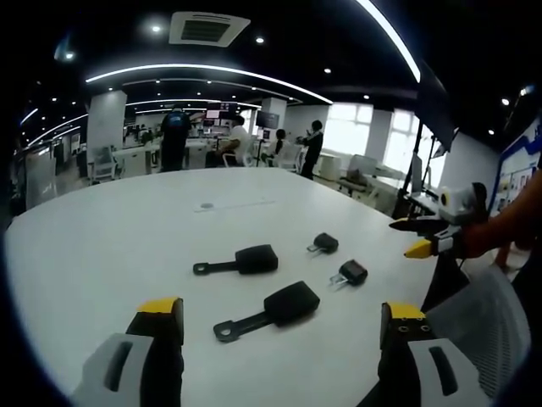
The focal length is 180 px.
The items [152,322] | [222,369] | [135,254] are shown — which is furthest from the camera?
[135,254]

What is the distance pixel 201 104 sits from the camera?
15.922ft

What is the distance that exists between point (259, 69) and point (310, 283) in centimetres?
517.4

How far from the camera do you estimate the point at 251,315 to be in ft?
0.764

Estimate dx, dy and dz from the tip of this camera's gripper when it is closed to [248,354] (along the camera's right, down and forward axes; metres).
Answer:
(-0.041, 0.109, 0.061)

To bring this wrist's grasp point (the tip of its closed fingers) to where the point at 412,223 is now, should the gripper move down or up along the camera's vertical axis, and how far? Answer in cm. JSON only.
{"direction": "up", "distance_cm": 5.1}

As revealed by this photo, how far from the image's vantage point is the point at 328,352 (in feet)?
0.621

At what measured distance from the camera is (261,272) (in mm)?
321

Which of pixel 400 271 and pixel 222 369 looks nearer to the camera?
pixel 222 369

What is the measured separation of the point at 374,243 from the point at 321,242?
0.198 m

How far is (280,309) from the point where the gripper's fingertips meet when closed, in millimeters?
128

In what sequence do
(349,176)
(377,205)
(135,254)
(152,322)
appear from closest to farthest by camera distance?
1. (152,322)
2. (135,254)
3. (377,205)
4. (349,176)

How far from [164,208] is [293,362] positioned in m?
0.525

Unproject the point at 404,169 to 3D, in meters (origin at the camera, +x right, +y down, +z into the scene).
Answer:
(3.110, -1.258, 3.566)

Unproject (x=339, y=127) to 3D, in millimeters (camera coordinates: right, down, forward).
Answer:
(1846, -2826, 4802)

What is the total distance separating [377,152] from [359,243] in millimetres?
4718

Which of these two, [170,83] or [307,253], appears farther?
[170,83]

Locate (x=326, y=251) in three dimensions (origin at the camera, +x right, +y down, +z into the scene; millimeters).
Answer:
(113, 75, 415)

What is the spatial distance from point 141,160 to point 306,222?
2845mm

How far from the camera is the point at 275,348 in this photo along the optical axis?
191 mm

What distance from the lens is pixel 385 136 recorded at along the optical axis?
12.421 feet

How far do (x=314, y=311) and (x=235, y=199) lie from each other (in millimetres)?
469

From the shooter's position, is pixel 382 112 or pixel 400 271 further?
pixel 382 112

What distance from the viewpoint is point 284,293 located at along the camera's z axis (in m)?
0.248

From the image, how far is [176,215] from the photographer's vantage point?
453 millimetres

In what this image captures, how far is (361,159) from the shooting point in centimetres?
315.6

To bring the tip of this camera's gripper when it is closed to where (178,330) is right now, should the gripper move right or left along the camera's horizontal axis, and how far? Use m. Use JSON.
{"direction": "left", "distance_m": 0.054}
